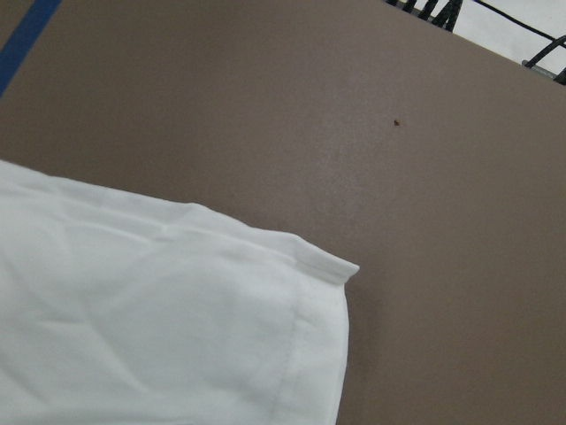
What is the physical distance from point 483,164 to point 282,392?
0.170 m

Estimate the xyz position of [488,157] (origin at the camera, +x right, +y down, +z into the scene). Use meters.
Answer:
(0.121, -0.032, 0.241)

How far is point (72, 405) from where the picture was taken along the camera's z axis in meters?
0.147

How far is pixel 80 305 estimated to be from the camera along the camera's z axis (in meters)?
0.152

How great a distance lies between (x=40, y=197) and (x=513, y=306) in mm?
232

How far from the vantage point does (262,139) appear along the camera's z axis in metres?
0.202

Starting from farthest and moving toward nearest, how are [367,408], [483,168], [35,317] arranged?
1. [483,168]
2. [367,408]
3. [35,317]

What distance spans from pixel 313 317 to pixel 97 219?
9.7 centimetres

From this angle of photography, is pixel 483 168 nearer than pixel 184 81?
No

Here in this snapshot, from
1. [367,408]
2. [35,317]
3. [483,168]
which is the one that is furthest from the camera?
[483,168]

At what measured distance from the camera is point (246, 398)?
6.56 inches

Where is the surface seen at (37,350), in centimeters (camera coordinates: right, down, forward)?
(-8.9, 5.0, 14.7)

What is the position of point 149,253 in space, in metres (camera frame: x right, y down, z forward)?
(-0.053, 0.017, 0.160)

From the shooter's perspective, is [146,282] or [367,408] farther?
[367,408]

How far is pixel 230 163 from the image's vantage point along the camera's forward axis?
0.194 m

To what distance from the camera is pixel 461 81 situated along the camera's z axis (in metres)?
0.251

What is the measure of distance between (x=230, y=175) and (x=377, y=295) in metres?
0.091

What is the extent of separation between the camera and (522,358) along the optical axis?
0.210 meters

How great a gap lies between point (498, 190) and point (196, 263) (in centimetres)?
17.8

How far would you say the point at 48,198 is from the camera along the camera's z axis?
0.526ft

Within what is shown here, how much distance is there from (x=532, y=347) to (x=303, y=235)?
13.6 cm

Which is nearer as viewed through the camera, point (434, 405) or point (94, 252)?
point (94, 252)

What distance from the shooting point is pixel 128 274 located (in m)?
0.157
